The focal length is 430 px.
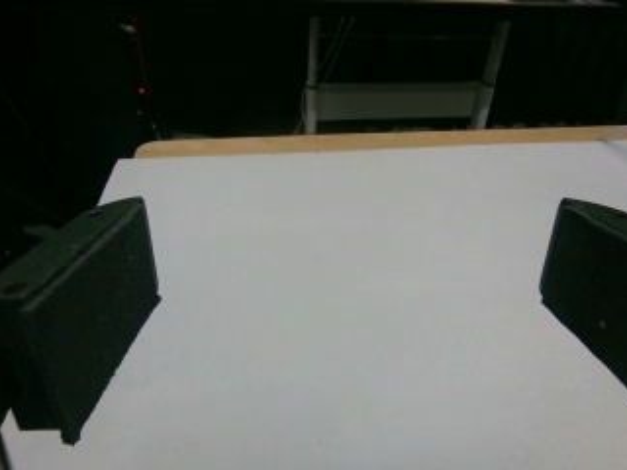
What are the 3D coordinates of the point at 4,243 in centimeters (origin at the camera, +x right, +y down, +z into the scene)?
(-88.9, 2.5, 122.4)

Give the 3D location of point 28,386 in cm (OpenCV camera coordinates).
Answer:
(-4.2, 2.2, 6.2)

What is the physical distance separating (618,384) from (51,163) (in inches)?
60.88

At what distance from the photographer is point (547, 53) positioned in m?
2.161

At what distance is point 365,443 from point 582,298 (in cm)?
13.4

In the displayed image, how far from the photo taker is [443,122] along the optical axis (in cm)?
200.4

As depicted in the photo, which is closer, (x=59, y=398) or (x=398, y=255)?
(x=59, y=398)

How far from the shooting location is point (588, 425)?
200mm

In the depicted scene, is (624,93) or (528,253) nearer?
(528,253)

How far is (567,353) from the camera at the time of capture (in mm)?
238

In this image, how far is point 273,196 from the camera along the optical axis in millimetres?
385

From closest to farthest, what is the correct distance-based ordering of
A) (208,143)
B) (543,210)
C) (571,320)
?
(571,320) < (543,210) < (208,143)

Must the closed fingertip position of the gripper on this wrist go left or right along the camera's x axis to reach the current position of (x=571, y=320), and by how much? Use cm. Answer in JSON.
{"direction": "right", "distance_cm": 4.6}

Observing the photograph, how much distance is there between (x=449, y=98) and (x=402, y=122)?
25.9cm

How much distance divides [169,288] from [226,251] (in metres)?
0.052

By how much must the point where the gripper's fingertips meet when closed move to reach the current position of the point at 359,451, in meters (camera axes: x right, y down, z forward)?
(0.009, 0.094, 0.077)

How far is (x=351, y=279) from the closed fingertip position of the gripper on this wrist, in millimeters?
181

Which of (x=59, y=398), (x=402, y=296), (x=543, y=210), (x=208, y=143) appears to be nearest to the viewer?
(x=59, y=398)

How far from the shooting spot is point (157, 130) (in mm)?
2051

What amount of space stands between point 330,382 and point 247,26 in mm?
1796

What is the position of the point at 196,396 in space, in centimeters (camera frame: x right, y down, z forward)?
(-5.8, 8.0, 21.0)

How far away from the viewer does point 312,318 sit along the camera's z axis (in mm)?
258

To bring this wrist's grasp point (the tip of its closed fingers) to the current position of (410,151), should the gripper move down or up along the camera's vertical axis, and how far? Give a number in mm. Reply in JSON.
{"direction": "up", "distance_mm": 97}

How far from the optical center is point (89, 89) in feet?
4.514

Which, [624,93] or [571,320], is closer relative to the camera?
[571,320]

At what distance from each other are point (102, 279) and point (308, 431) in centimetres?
15.0

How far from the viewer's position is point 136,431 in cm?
19.4
